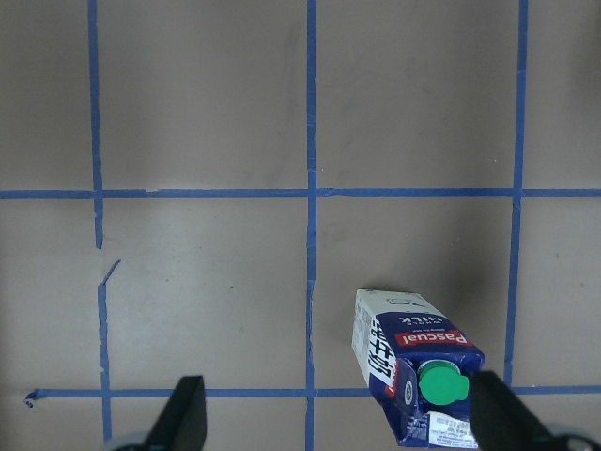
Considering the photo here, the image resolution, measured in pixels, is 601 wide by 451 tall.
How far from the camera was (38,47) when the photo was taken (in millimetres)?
482

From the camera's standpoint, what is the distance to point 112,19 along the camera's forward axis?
47.9cm

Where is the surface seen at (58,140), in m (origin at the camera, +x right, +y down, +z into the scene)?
(-0.276, -0.096, 0.493)

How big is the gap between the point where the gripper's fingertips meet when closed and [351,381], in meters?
0.39

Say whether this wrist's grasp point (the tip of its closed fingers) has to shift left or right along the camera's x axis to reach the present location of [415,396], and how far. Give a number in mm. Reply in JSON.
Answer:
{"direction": "right", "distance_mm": 73}

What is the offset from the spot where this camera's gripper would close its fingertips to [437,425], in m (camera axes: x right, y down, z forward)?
(0.090, 0.093, 0.169)

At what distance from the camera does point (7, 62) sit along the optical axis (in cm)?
48.3

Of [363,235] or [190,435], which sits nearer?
[190,435]

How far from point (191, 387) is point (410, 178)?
41.2 centimetres

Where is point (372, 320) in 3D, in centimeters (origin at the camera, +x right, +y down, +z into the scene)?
(6.6, 9.1, 41.5)

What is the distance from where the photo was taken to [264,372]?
522 mm

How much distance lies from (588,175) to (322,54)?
0.34 meters

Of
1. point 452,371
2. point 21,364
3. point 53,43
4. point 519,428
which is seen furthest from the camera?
point 21,364

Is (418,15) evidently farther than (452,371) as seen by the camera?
Yes

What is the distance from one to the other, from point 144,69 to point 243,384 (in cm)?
38.1

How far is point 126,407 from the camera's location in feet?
1.72

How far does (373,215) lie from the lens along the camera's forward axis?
1.655 feet

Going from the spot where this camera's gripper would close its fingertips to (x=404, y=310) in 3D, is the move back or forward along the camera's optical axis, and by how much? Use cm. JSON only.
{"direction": "forward", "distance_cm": 25.1}

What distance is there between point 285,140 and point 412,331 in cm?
25.3

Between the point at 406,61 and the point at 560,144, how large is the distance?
0.20 meters

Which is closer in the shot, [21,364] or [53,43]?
[53,43]

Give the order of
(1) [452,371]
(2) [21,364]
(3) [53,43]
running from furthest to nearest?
(2) [21,364], (3) [53,43], (1) [452,371]

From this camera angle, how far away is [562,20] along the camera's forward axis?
484 mm

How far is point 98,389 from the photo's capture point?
522mm

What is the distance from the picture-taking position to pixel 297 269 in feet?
1.67

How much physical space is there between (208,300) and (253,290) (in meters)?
0.05

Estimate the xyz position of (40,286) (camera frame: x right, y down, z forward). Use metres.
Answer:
(-0.306, 0.071, 0.509)
